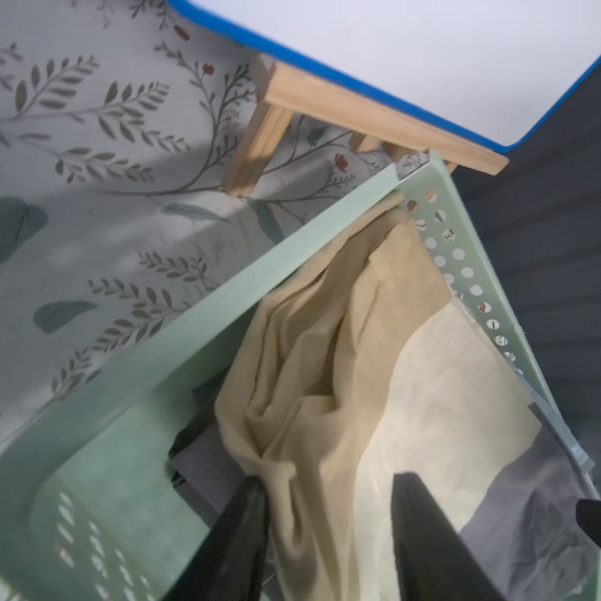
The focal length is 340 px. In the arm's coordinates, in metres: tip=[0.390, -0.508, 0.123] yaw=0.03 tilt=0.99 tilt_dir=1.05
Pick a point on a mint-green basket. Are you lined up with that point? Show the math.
Mint-green basket: at (94, 458)
Where the gripper would land if lowered straight down: (288, 480)
Error right in the picture ≈ -0.047 m
Error up in the picture ≈ 0.003 m
Picture right, in the arm's axes = (cos(yaw), sin(yaw)) = (cos(0.03), sin(0.03)) = (1.000, 0.030)
Picture up, in the arm's axes = (-sin(yaw), cos(yaw)) = (-0.030, 1.000)
Move = error right · picture right + error up · picture up = -0.047 · (1.000, 0.030) + 0.003 · (-0.030, 1.000) = (-0.047, 0.002) m
Target = tip + move = (0.390, -0.508) + (-0.047, 0.002) = (0.343, -0.506) m
Distance to move = √((-0.047)² + 0.002²) = 0.047 m
Lined up (within 0.02 m)? 0.047 ≥ 0.02, so no
